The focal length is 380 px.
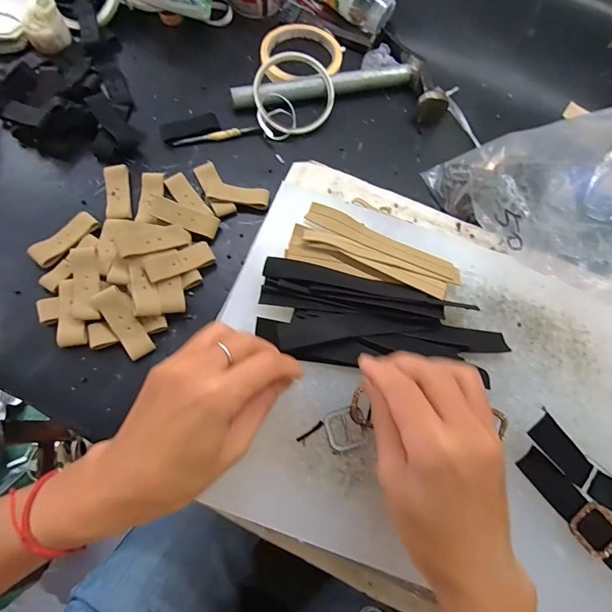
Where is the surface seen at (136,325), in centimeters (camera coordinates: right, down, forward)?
(-14.2, 1.6, 31.8)

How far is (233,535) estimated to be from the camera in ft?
1.281

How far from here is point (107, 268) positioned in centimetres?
32.6

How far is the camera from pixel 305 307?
0.964ft

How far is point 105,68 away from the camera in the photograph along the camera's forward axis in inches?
16.62

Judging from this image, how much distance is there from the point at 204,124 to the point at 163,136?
1.77 inches

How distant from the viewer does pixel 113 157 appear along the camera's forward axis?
14.95 inches

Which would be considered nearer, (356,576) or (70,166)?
(356,576)

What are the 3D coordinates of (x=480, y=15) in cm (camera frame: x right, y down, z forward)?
(20.4, -34.0, 44.6)

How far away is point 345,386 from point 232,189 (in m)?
0.223

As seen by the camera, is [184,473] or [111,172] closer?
[184,473]

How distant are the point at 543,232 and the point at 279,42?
1.218 feet

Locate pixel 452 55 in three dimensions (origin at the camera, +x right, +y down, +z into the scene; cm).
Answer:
(17.8, -30.5, 46.4)

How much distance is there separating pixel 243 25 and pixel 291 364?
45.6 centimetres

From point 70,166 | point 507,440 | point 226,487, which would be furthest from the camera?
point 70,166

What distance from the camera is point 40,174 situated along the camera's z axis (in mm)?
376

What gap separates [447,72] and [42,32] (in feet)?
1.489

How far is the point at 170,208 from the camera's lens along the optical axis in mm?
354

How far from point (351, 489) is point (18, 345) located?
0.954ft

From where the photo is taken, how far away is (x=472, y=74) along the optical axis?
18.23 inches

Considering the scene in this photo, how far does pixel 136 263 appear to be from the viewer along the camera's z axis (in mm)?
324

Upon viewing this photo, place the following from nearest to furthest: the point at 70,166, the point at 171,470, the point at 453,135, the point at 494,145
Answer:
the point at 171,470 → the point at 494,145 → the point at 70,166 → the point at 453,135

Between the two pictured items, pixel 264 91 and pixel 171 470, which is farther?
pixel 264 91
